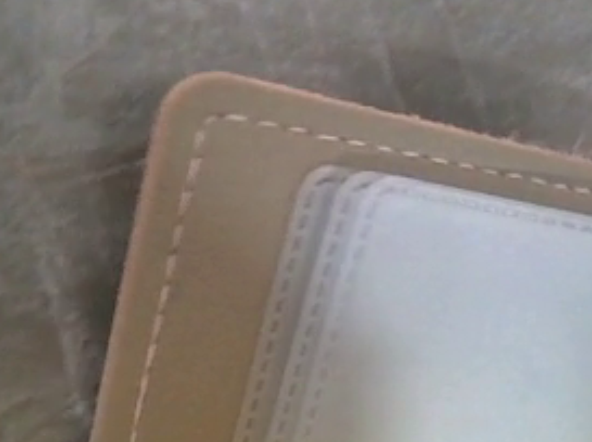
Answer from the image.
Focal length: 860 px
Please determine how far apart pixel (31,347) and the card holder @ (170,341) are. Report lengths in meters.
0.013

Depth estimate for pixel (146,144), please. Report lengths in meters.
0.084

For this image, determine the depth of the card holder @ (170,341). Report lengths in meters.
0.084

How far apart, point to point, are pixel (146,144) and pixel (204,352)? Report lengths in meters.
0.021

Taking depth into account, what's the distance between pixel (239,417) and pixel (530,410)? Report lengths in meters.
0.034

